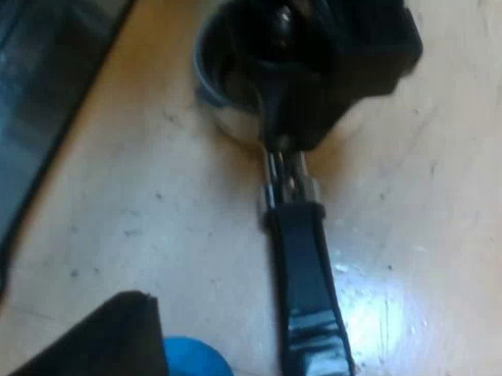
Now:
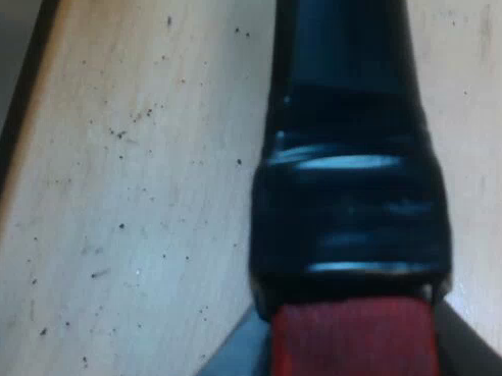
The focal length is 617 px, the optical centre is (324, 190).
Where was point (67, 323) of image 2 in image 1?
[97, 270]
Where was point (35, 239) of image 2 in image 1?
[82, 193]
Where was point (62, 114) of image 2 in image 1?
[125, 91]
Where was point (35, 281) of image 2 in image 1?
[75, 229]
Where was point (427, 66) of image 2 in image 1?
[446, 110]
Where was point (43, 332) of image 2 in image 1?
[74, 274]
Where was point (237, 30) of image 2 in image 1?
hidden
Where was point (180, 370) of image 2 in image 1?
[186, 328]
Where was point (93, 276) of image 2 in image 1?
[126, 234]
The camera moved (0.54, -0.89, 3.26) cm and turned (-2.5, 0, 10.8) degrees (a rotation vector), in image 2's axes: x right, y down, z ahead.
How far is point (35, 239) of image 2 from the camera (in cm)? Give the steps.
In image 1: (82, 193)
Lens distortion: small
Corrected for the turn = (82, 193) rotated by (2.5, 0, -10.8) degrees = (85, 212)
Parallax in x = 85 − 35 = 50 px
Pixels from centre = 85 − 324 = -239 px
Depth = (focal length × move right − pixels from centre × move ahead) / parallax = (617 × 0.54 − (-239) × 3.26) / 50 = (333.18 − (-779.14)) / 50 = 1112.32 / 50 = 22.2 cm
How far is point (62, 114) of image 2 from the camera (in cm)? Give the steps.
In image 1: (125, 91)
Lens distortion: small
Corrected for the turn = (125, 91) rotated by (2.5, 0, -10.8) degrees = (106, 103)
Parallax in x = 106 − 62 = 44 px
Pixels from centre = 106 − 324 = -218 px
Depth = (focal length × move right − pixels from centre × move ahead) / parallax = (617 × 0.54 − (-218) × 3.26) / 44 = (333.18 − (-710.68)) / 44 = 1043.86 / 44 = 23.7 cm
